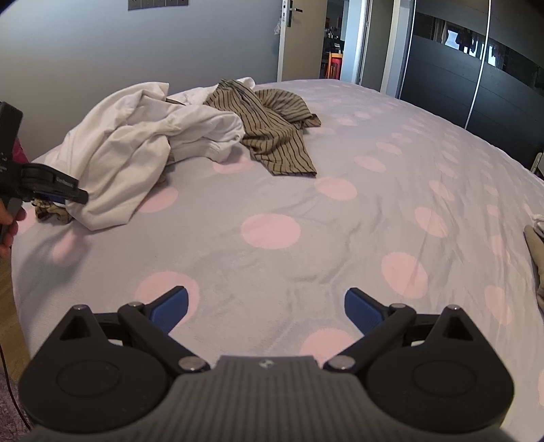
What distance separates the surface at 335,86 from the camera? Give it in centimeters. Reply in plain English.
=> Relative to the camera, the surface at 335,86 sits at a depth of 117.8cm.
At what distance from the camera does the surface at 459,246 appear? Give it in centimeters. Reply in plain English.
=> The scene depth at the surface at 459,246 is 32.4cm.
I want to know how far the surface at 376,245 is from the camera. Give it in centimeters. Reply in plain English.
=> The estimated depth of the surface at 376,245 from the camera is 31.4cm.
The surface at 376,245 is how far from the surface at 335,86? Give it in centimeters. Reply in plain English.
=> As the crow flies, the surface at 335,86 to the surface at 376,245 is 118.5cm.
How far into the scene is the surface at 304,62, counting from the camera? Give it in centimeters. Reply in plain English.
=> From the viewpoint of this photo, the surface at 304,62 is 203.0cm away.
